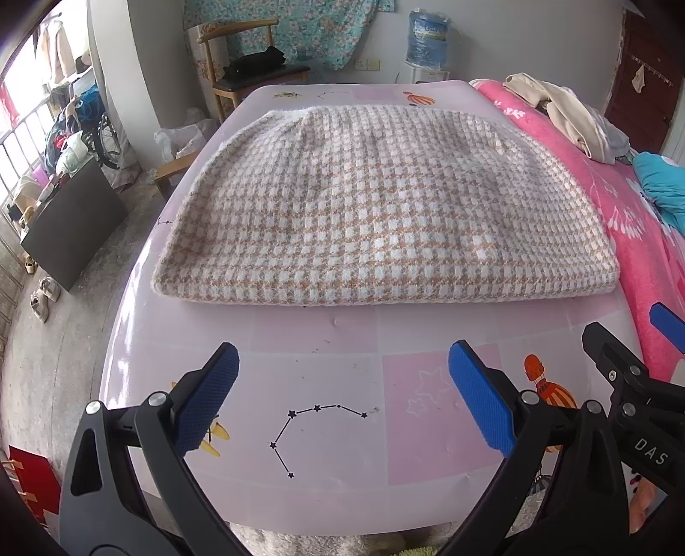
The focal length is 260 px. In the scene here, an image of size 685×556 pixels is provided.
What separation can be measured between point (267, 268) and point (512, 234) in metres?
0.21

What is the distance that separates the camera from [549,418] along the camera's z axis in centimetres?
5.2

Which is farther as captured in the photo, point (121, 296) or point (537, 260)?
point (121, 296)

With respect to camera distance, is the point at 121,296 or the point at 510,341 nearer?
the point at 510,341

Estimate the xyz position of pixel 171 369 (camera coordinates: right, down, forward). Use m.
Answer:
(-0.143, 0.080, 0.173)

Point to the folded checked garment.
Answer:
[377,205]

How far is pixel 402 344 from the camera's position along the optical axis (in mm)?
185

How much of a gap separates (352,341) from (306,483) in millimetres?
110

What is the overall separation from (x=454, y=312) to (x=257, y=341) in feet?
0.51

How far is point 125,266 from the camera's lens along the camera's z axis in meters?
0.83

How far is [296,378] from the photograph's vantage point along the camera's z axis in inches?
6.79

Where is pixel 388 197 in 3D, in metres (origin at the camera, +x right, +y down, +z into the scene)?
(0.036, -0.061, 0.206)

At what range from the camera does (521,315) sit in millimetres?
192

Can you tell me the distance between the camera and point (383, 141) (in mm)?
240

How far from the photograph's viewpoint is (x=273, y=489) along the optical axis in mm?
127

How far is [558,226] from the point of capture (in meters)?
0.21

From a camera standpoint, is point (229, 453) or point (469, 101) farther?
point (469, 101)

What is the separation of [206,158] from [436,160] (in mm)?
333
